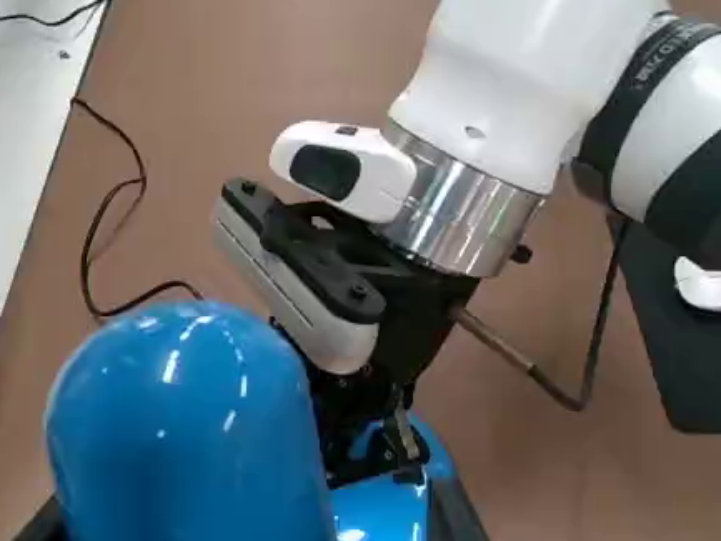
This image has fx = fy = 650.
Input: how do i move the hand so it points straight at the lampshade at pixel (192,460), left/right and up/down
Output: Left by 0.010 metres, up by 0.027 metres
